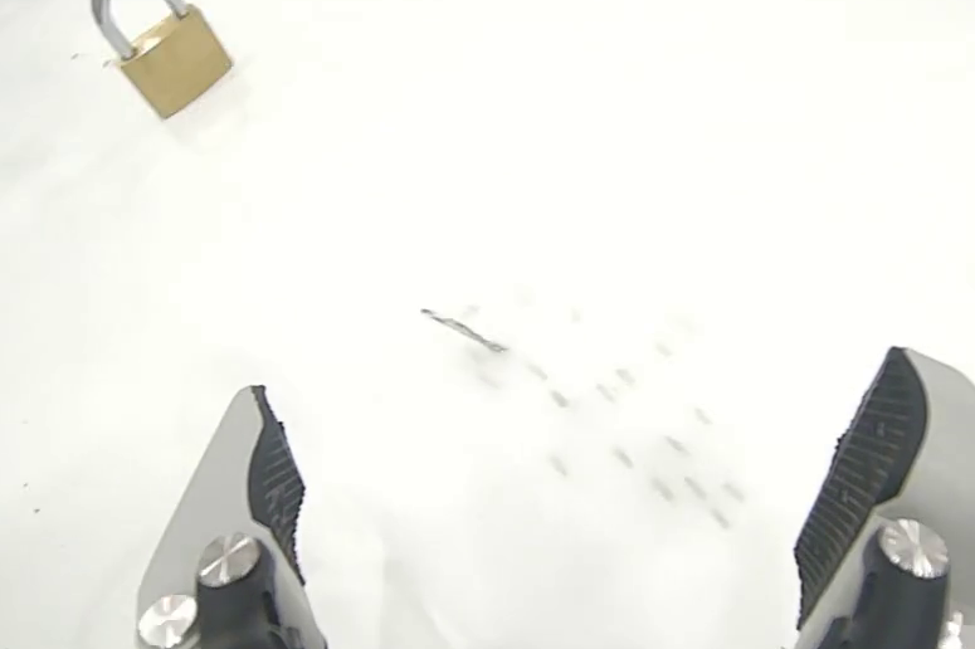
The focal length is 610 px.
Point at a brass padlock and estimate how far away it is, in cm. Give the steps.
Location: (179, 58)
Edges: (118, 60), (187, 3)
Size in pixels = sqrt((187 - 118)^2 + (60 - 3)^2) = 89 px
True size: about 4.0 cm
Distance from the camera = focal length * true size / size in pixels = 610 * 4.0 / 89 = 27.4 cm
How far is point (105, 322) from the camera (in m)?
0.235
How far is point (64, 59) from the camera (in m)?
0.306
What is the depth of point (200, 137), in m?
0.272
